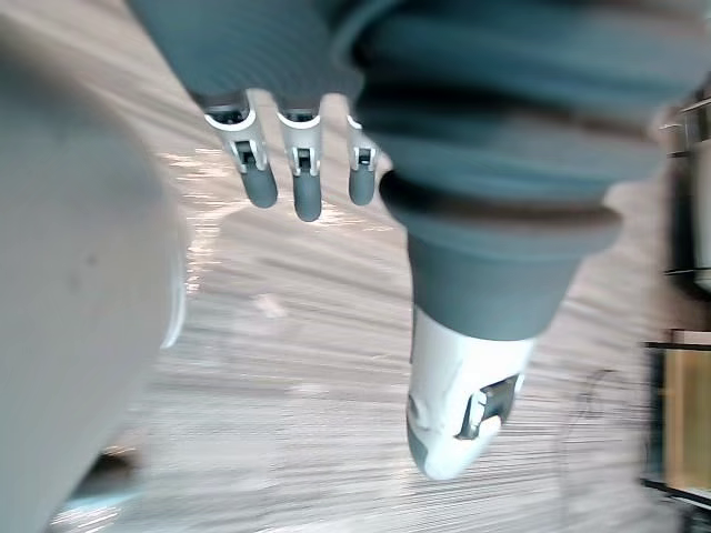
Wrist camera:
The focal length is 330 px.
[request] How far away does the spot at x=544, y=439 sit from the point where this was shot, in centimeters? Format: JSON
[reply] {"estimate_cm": 99.7}
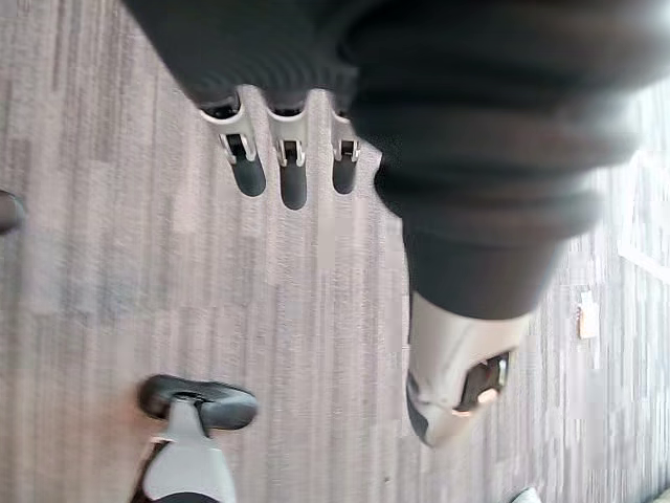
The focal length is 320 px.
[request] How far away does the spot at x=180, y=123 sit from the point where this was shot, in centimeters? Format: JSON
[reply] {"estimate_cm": 56.3}
